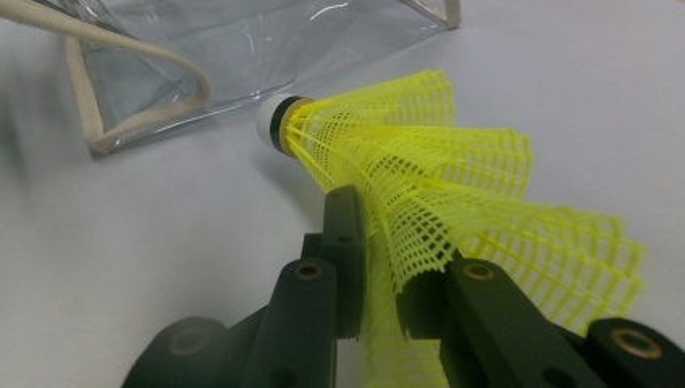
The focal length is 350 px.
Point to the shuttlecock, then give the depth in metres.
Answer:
(420, 162), 0.101 metres

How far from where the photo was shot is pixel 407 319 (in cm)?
7.6

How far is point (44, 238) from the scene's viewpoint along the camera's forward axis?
158mm

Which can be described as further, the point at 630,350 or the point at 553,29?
the point at 553,29

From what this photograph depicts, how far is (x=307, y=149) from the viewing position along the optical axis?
5.20 inches

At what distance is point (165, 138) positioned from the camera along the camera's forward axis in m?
0.20

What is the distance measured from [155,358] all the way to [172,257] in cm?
10.3

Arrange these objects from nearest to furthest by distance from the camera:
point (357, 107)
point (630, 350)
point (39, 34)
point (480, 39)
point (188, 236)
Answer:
point (630, 350) → point (357, 107) → point (188, 236) → point (480, 39) → point (39, 34)

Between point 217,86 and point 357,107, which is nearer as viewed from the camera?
point 357,107

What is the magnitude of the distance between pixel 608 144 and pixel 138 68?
0.28 meters

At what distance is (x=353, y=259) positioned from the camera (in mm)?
76

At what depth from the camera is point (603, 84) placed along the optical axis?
197mm

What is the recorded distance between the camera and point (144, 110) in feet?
0.63

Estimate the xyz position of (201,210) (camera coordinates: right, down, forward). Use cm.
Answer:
(-6.5, 0.8, 16.1)

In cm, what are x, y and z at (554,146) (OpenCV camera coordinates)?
(10.4, -2.3, 17.1)

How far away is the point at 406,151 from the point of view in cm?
10.8

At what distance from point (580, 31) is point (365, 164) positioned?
22.3cm

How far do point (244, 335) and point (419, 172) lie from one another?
6.1 centimetres
